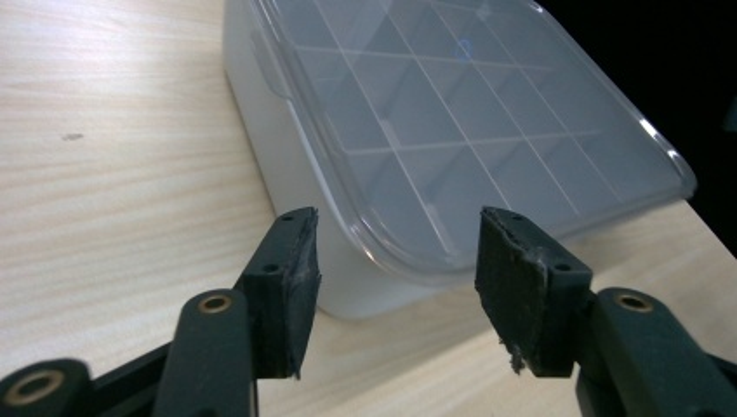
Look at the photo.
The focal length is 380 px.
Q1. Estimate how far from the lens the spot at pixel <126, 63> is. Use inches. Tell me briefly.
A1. Roughly 9 inches from the viewpoint.

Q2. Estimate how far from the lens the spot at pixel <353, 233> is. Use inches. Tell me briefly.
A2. Roughly 6 inches from the viewpoint.

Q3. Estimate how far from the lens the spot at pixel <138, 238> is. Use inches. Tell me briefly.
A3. Roughly 7 inches from the viewpoint.

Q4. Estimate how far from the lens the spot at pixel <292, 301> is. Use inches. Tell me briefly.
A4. Roughly 3 inches from the viewpoint.

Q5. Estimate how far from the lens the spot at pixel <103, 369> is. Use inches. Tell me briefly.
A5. Roughly 6 inches from the viewpoint.

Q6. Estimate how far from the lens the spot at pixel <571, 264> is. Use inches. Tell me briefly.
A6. Roughly 3 inches from the viewpoint.

